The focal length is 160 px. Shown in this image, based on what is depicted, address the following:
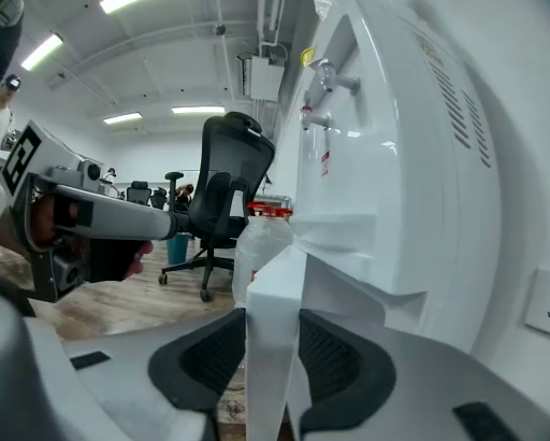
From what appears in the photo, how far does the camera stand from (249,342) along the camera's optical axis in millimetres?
92

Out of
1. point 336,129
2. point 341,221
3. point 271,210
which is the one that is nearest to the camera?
point 341,221

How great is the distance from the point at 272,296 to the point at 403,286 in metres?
0.089

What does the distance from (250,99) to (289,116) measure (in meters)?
1.438

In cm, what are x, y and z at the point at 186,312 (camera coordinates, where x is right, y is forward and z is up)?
(-41.1, 63.0, -42.0)

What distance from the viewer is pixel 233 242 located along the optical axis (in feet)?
3.144

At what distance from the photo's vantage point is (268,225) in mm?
641

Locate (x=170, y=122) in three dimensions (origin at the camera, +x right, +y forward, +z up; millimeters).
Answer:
(-2911, 3723, 2781)

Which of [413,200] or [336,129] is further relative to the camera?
[336,129]

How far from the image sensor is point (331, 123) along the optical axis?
26.7 cm

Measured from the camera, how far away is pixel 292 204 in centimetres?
172.8

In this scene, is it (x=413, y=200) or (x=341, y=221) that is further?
(x=341, y=221)

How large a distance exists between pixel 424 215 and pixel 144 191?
3.762 m

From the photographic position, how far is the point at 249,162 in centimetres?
98.2

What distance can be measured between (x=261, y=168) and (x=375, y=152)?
37.89 inches

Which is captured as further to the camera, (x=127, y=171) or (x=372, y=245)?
(x=127, y=171)

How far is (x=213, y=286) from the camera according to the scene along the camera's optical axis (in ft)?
3.144

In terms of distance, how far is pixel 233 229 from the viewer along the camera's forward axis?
36.36 inches

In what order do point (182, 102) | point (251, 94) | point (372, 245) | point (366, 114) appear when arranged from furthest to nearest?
point (182, 102) > point (251, 94) > point (366, 114) > point (372, 245)

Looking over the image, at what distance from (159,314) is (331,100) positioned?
3.101 feet

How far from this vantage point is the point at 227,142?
83.5cm

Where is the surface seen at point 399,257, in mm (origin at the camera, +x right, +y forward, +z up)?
(80, 89, -23)

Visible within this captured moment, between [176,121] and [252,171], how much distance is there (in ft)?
14.603
